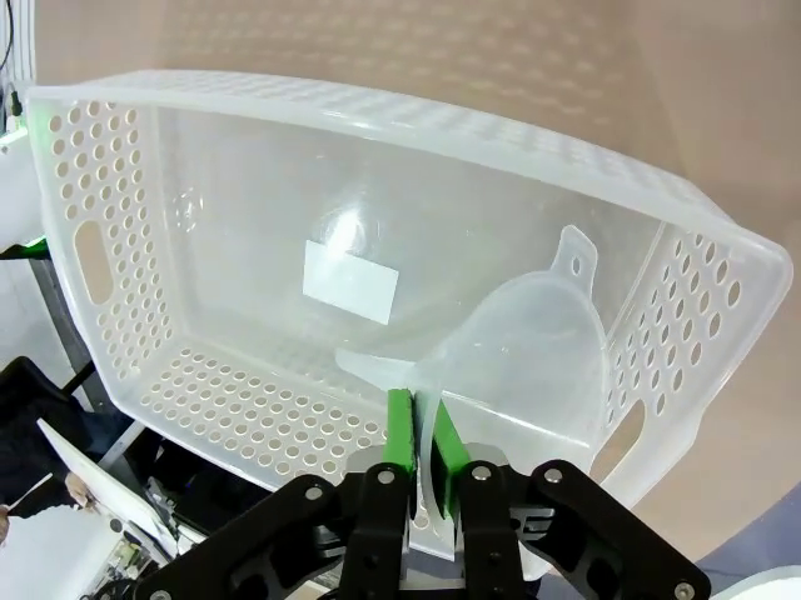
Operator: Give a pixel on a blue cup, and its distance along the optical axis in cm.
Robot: No blue cup visible.
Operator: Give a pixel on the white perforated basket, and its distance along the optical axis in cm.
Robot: <102, 225>, 19.5 centimeters
